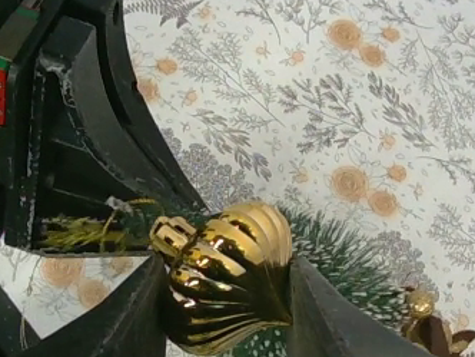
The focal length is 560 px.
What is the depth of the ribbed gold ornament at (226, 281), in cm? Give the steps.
Physical size: about 3.3 cm
Edge pixels: (218, 213), (234, 346)
Size in pixels = sqrt((234 - 218)^2 + (346 - 213)^2) = 134 px
Distance from the camera = focal length * physical size / size in pixels = 560 * 3.3 / 134 = 13.8 cm
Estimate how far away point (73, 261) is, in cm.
54.0
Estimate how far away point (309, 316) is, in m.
0.101
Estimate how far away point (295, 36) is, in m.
0.641
